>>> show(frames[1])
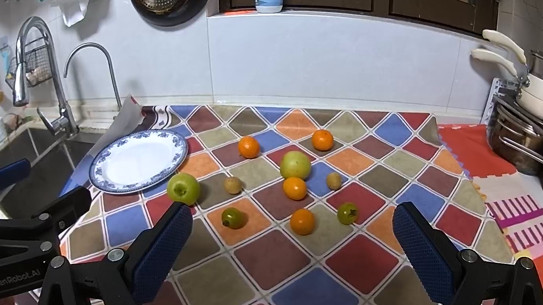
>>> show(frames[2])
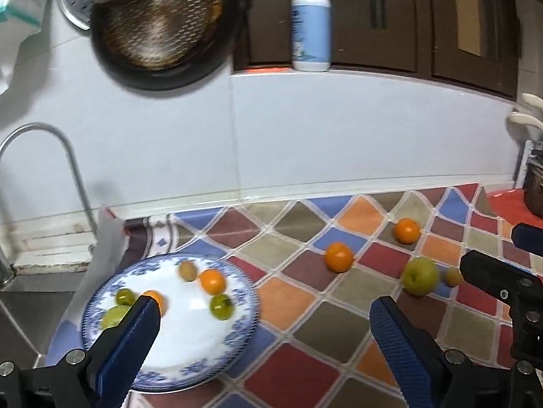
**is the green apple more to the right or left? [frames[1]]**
Left.

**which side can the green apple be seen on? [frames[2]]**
Right.

